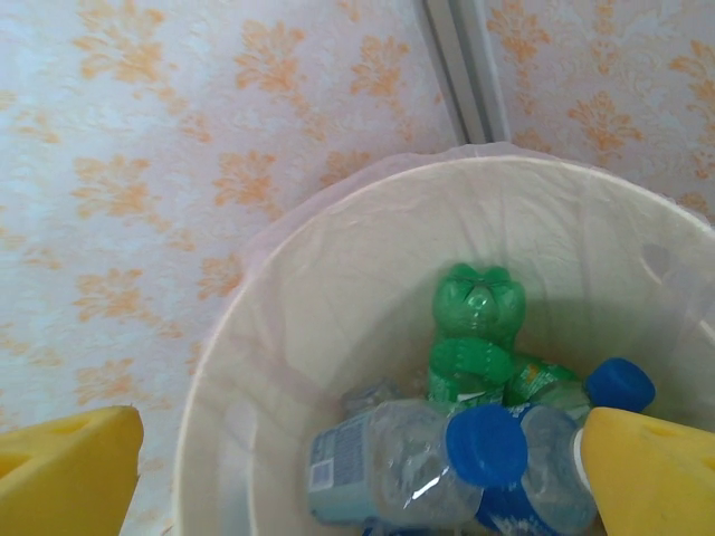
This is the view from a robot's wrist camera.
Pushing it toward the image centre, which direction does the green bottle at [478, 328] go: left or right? Left.
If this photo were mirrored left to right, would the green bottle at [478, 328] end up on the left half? Yes.
